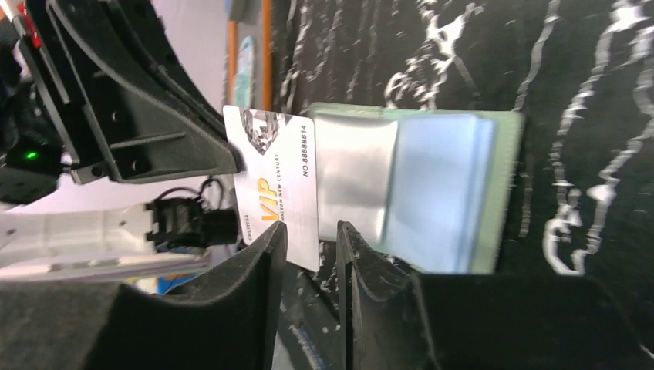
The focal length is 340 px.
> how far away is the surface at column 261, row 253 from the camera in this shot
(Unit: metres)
0.103 metres.
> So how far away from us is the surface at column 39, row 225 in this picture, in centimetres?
42.7 centimetres.
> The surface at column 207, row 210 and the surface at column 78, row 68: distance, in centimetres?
39.3 centimetres.
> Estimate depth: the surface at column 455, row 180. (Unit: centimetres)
18.9 centimetres.
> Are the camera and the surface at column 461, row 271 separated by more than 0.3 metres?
No.
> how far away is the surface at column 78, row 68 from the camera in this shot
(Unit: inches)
6.7 inches.
